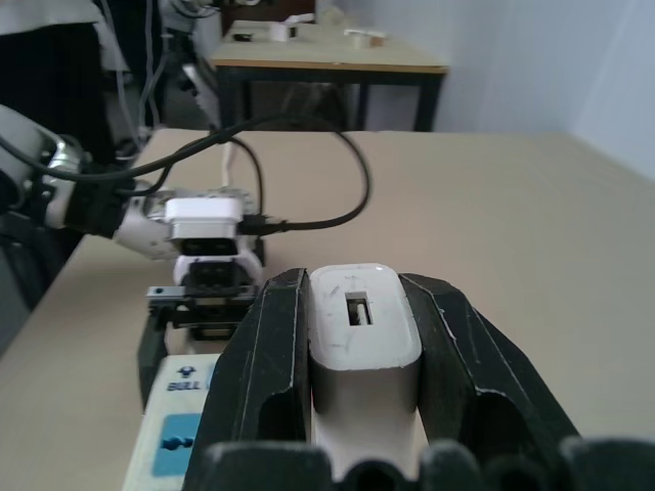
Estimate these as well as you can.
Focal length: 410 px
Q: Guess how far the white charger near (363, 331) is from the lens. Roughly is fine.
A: 8cm.
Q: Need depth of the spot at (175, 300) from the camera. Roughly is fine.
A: 29cm.
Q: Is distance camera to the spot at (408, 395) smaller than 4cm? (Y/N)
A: N.
